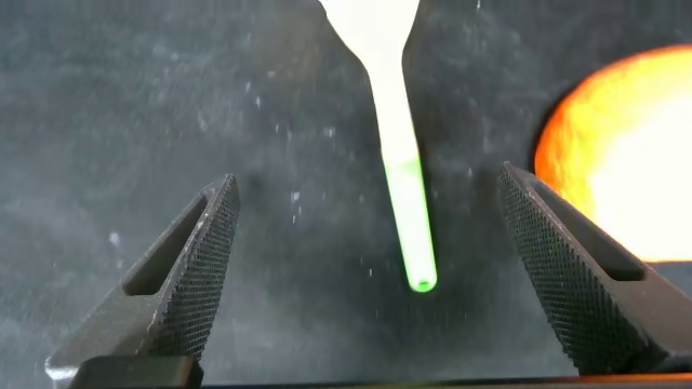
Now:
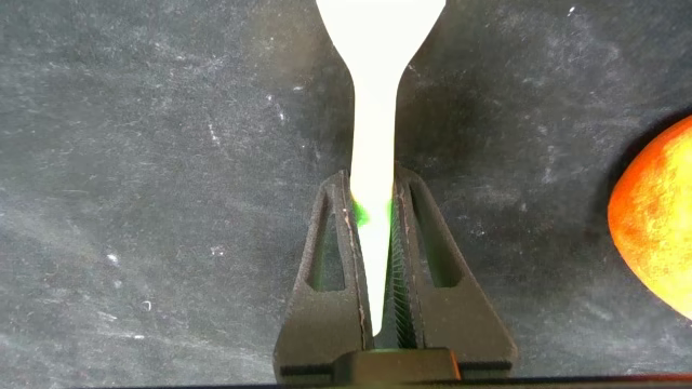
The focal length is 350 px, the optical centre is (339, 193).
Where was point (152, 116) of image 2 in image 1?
[150, 108]
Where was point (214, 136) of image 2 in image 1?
[202, 123]
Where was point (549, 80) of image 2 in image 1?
[470, 61]
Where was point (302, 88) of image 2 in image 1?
[274, 75]
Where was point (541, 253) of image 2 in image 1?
[488, 213]
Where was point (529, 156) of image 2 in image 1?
[465, 126]
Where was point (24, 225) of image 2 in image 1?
[35, 214]
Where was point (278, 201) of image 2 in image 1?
[259, 178]
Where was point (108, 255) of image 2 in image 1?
[110, 238]
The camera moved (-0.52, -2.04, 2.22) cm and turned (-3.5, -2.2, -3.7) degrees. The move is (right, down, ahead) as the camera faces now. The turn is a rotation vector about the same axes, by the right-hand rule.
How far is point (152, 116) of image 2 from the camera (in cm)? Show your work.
Same point in image 1: (150, 108)
Lens distortion: small
With the camera's turn undone = (150, 108) rotated by (3.5, 2.2, 3.7) degrees = (170, 75)
Shift in y = 75 - 116 = -41 px
Pixels from centre = 75 - 193 = -118 px
Depth = (focal length * move down - pixels from centre * move ahead) / shift = (350 * (-2.04) - (-118) * 2.22) / (-41) = (-714 - (-261.96)) / (-41) = -452.04 / (-41) = 11.0 cm
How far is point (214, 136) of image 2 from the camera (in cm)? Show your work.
Same point in image 1: (202, 123)
Lens distortion: small
With the camera's turn undone = (202, 123) rotated by (3.5, 2.2, 3.7) degrees = (221, 93)
Shift in y = 93 - 136 = -43 px
Pixels from centre = 93 - 193 = -100 px
Depth = (focal length * move down - pixels from centre * move ahead) / shift = (350 * (-2.04) - (-100) * 2.22) / (-43) = (-714 - (-222)) / (-43) = -492 / (-43) = 11.4 cm
